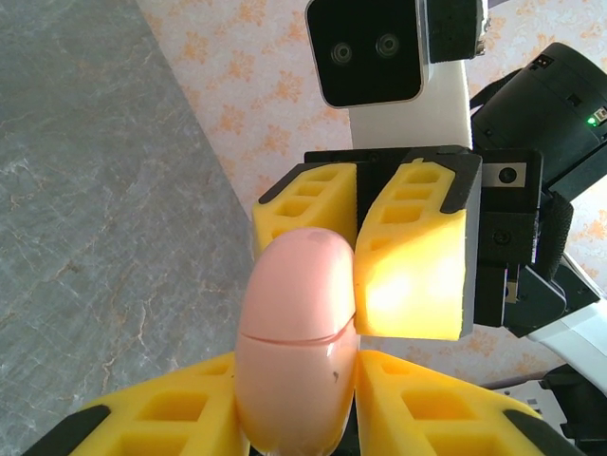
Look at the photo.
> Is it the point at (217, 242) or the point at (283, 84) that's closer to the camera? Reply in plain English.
When the point at (217, 242) and the point at (283, 84) are compared by distance to the camera, the closer is the point at (217, 242).
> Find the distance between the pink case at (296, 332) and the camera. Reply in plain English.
The pink case at (296, 332) is at a depth of 6.2 cm.
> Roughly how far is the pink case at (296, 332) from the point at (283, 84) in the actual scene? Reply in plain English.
The direct distance between the pink case at (296, 332) and the point at (283, 84) works out to 64.7 cm.
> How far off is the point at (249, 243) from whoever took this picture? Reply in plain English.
The z-distance from the camera to the point at (249, 243) is 64.3 cm.
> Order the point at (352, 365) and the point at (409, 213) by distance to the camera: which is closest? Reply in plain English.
Looking at the point at (352, 365) and the point at (409, 213), what sits nearer the lens is the point at (352, 365).
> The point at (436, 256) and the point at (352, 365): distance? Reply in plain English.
Taking depth into account, the point at (436, 256) and the point at (352, 365) are 3.4 cm apart.
